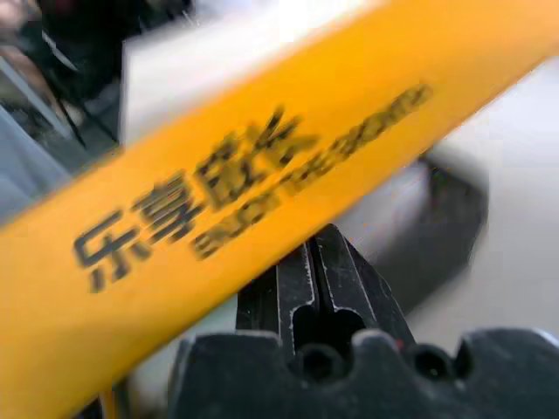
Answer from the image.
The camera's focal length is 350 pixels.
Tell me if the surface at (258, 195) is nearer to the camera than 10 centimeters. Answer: Yes
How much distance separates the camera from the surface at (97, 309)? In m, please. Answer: It's 0.067 meters away.
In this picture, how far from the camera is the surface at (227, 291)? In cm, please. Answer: I'd say 6.4 centimeters.
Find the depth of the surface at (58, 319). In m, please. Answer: Around 0.068 meters.
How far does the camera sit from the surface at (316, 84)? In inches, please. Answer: Roughly 3.1 inches from the viewpoint.
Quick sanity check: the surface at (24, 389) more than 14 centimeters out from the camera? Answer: No
